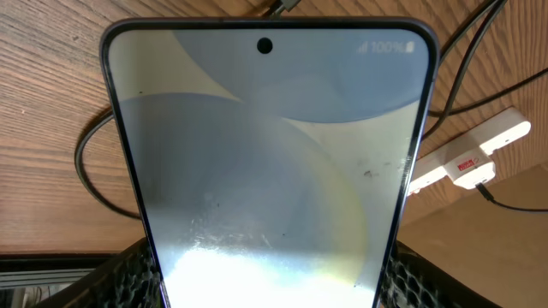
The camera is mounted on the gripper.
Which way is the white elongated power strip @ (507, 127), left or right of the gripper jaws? right
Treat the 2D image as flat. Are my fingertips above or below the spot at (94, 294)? above
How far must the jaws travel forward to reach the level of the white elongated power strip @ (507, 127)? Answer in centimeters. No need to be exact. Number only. 25
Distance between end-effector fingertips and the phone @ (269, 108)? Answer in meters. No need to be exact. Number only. 0.05
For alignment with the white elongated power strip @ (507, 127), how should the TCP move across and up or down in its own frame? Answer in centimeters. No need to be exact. 28 right / 5 down
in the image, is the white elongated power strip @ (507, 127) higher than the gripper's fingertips yes
